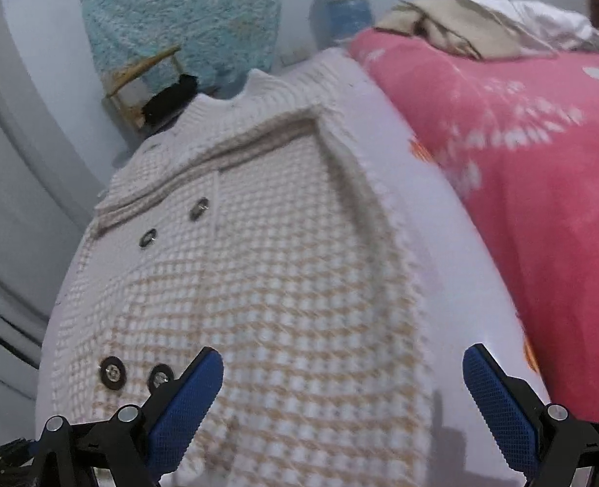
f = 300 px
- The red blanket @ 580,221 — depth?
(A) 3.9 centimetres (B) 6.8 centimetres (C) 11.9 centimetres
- (C) 11.9 centimetres
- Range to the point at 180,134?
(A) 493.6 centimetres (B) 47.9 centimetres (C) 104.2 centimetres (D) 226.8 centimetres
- (B) 47.9 centimetres
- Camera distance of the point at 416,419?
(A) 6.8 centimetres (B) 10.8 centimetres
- (B) 10.8 centimetres
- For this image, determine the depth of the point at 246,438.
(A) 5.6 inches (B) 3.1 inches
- (A) 5.6 inches
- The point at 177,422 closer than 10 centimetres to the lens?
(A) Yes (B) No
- (A) Yes
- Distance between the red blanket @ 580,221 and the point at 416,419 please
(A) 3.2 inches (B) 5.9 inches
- (B) 5.9 inches
